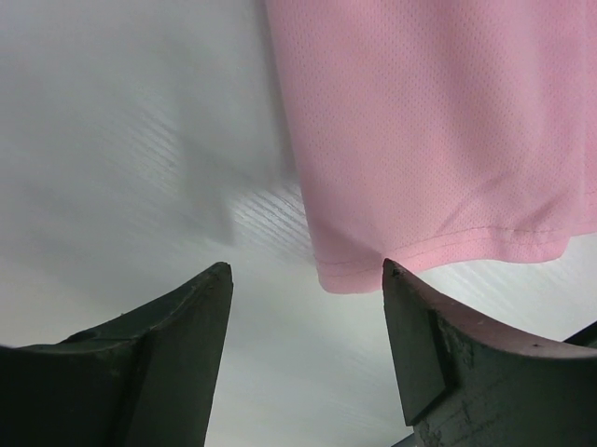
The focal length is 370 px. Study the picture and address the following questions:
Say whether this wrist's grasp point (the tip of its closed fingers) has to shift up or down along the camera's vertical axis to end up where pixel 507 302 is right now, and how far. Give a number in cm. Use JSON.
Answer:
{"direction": "down", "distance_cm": 2.5}

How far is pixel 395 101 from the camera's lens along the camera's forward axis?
0.429ft

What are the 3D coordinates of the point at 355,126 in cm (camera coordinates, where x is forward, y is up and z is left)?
(13.3, 3.6, -1.9)

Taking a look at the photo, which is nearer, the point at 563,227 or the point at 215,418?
the point at 563,227

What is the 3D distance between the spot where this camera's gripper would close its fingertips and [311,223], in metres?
0.020

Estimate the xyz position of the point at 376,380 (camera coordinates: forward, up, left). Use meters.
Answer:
(0.232, -0.100, -0.047)

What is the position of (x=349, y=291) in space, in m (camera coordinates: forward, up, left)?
(0.170, -0.032, -0.022)

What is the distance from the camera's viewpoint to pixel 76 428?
56mm

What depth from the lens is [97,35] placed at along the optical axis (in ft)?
0.365

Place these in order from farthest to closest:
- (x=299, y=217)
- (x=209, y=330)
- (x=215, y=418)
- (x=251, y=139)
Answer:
(x=215, y=418) → (x=299, y=217) → (x=251, y=139) → (x=209, y=330)

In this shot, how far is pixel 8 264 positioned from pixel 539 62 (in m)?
0.225

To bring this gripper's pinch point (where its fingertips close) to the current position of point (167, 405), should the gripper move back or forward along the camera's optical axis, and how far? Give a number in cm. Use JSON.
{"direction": "back", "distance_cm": 6.7}

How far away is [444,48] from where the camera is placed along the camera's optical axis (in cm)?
12.3

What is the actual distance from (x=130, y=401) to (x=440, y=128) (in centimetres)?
13.0

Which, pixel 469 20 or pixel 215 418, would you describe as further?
pixel 215 418

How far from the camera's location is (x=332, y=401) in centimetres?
24.0

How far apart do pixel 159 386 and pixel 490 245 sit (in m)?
0.146

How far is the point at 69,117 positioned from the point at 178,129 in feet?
0.119

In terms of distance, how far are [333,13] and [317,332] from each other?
152 millimetres

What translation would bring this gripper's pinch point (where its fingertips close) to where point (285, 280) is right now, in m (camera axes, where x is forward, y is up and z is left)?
(0.027, -0.008, 0.009)

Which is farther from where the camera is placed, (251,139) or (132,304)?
(132,304)

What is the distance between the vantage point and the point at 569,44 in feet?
0.421

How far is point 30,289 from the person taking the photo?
0.162m

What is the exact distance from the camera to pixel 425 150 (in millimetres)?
141

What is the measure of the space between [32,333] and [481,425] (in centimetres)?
20.0

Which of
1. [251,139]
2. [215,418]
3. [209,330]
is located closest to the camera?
[209,330]

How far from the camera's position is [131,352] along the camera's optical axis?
67 millimetres
